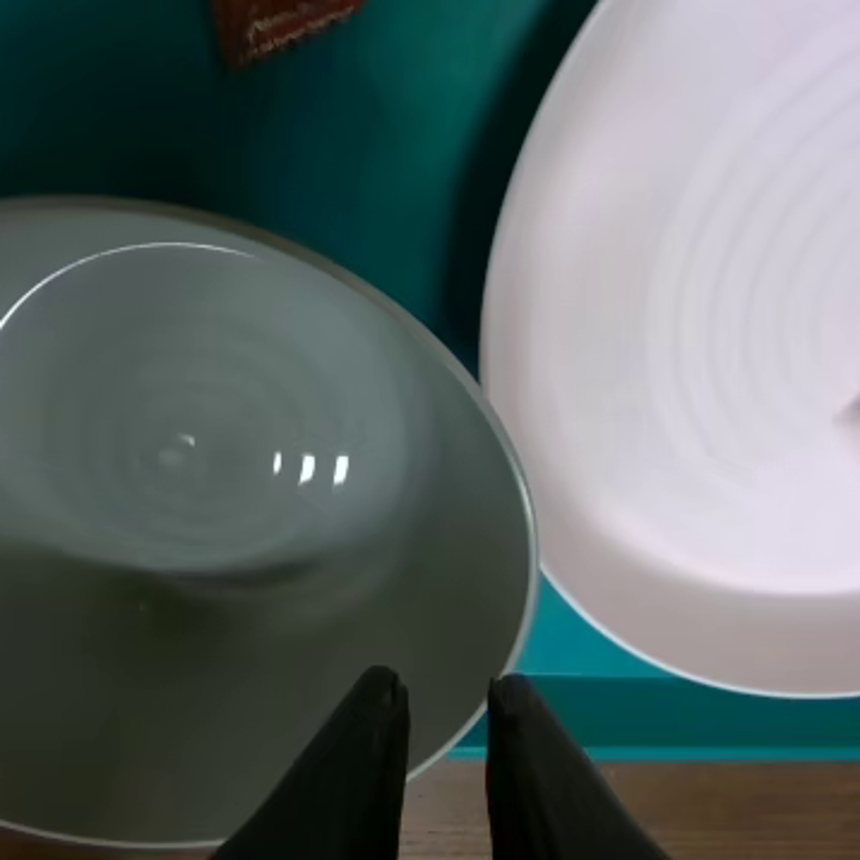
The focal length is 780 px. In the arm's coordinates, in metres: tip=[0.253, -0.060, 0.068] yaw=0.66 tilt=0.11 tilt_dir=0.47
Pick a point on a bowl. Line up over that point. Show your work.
Bowl: at (111, 498)
Spot straight below the gripper: (410, 458)
Error right in the image ≈ -0.059 m
Error up in the image ≈ -0.011 m
Image right, in the arm's axes = (cos(yaw), sin(yaw)) = (cos(0.66), sin(0.66)) = (0.790, 0.613)
Image up, in the arm's axes = (-sin(yaw), cos(yaw)) = (-0.613, 0.790)
Move = error right × image right + error up × image up = -0.059 × (0.790, 0.613) + (-0.011) × (-0.613, 0.790) = (-0.040, -0.045) m
Goal = tip + move = (0.253, -0.060) + (-0.040, -0.045) = (0.213, -0.105) m
Length of the move = √((-0.040)² + (-0.045)²) = 0.060 m
Lined up already (within 0.02 m)? 0.060 ≥ 0.02, so no
